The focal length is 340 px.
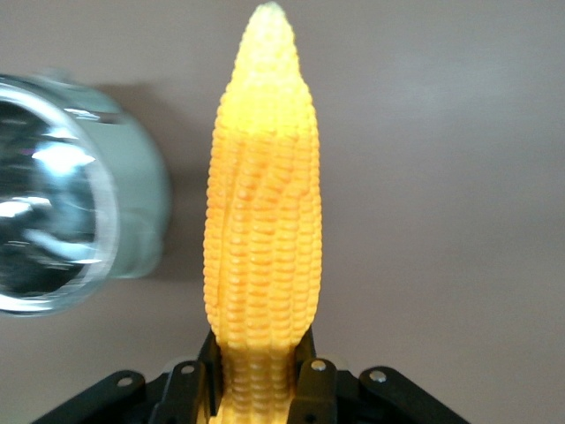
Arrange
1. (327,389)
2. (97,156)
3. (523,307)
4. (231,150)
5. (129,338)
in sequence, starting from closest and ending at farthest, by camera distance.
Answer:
(327,389) → (231,150) → (97,156) → (523,307) → (129,338)

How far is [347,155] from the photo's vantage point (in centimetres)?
41.7

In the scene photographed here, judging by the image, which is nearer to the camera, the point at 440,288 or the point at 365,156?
the point at 365,156

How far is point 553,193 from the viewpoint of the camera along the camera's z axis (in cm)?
40.1

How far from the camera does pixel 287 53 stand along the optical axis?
0.439ft

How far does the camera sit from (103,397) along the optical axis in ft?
0.33

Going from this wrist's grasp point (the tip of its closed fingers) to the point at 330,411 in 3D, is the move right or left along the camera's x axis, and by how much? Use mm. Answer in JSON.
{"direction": "right", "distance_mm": 23}

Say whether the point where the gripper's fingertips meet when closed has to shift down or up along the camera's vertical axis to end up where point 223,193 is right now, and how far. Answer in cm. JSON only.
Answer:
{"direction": "up", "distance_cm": 6.7}

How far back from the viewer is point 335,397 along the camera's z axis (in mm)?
96

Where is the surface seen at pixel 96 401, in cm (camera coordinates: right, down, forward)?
(-5.5, 5.5, 9.8)

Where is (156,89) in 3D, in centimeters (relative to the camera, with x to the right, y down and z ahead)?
(-15.9, -15.4, 42.3)

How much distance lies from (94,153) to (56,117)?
49 millimetres

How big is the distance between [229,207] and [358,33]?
1.129ft

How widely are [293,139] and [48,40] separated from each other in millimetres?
459

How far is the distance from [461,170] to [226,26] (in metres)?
0.33

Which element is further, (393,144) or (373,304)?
(373,304)

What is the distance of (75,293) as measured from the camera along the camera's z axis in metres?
0.33

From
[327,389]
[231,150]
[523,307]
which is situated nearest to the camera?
[327,389]

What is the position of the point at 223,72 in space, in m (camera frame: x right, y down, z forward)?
(-0.073, -0.169, 0.410)

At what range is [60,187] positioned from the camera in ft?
1.24

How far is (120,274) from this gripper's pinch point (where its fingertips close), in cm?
24.5

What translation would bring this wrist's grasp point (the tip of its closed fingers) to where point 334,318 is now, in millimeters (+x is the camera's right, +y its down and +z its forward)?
(79, 84, 303)

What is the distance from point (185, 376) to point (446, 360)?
1.505ft

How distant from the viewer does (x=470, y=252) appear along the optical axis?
42.7 cm

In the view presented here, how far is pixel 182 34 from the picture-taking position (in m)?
0.40

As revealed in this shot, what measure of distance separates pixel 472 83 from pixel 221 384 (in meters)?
0.41

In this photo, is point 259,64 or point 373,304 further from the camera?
point 373,304
